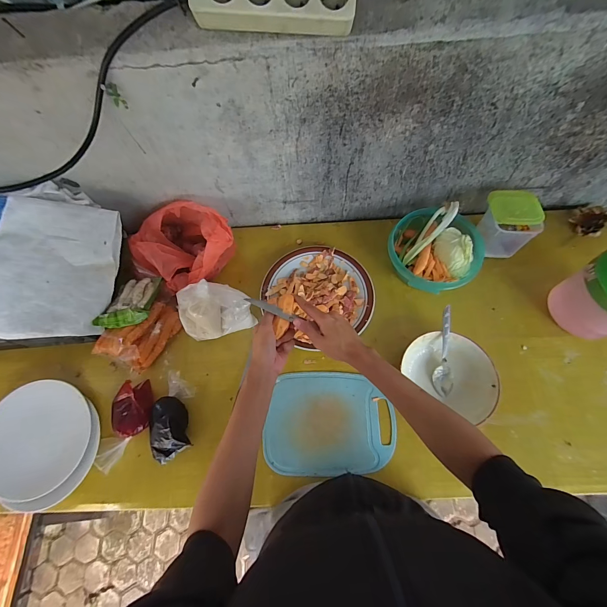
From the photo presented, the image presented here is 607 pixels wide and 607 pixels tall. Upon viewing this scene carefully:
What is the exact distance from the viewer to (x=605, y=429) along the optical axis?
0.564 m

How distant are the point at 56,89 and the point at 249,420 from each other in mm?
559

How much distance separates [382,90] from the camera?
18.70 inches

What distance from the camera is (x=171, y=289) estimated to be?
64.5 cm

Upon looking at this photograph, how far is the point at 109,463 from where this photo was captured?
1.791 ft

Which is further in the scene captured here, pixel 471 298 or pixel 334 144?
pixel 471 298

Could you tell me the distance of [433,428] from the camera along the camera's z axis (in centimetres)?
38.4

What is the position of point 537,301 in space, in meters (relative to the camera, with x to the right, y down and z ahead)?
(0.594, -0.006, 0.755)

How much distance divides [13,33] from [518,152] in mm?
863

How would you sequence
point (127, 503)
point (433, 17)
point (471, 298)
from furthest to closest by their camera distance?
point (471, 298)
point (127, 503)
point (433, 17)

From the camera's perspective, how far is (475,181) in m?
0.680

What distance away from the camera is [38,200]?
0.580 metres

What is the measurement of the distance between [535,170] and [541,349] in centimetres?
39.7

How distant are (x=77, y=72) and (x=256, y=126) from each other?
257mm

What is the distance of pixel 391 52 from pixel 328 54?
90 millimetres

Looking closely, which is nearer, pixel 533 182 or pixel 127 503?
pixel 127 503

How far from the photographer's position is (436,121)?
0.535m

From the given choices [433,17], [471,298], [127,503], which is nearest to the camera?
[433,17]

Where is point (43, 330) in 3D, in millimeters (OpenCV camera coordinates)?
(-479, 51, 548)

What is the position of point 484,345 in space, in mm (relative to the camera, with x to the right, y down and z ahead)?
(391, 91, 643)

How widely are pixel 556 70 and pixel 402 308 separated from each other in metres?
0.462

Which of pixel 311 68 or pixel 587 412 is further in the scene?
pixel 587 412

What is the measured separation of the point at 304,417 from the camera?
0.577 meters
